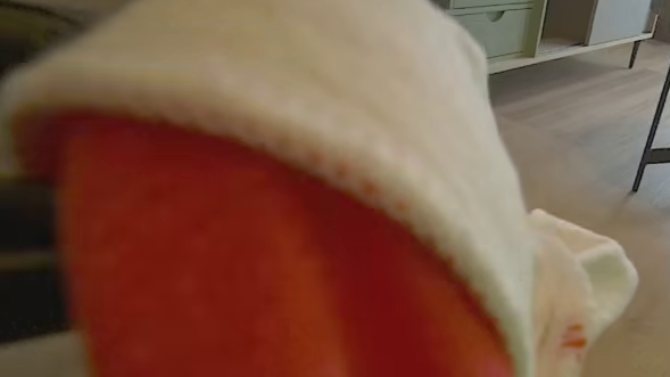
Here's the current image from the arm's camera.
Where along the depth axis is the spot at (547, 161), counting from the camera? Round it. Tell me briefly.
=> 1.5 meters.
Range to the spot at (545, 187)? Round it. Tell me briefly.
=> Roughly 1.3 meters from the viewpoint.
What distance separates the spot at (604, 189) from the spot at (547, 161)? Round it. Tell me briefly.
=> Roughly 0.2 meters in a straight line.
